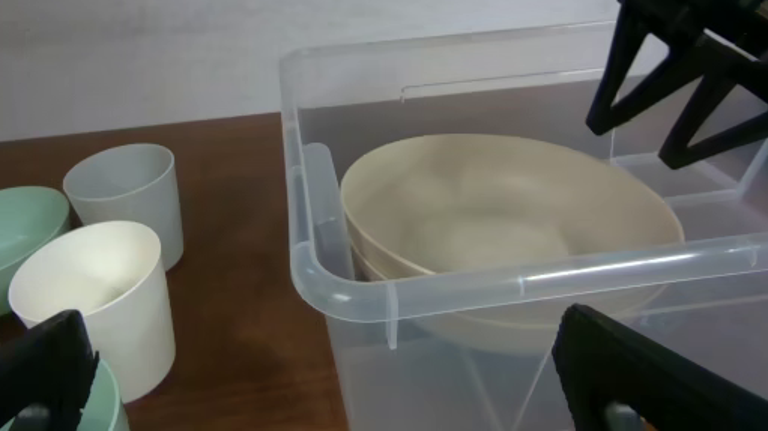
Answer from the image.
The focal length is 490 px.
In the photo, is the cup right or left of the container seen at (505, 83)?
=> left
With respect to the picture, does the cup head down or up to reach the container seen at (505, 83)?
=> up
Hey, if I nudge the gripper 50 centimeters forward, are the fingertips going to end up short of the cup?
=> Nope
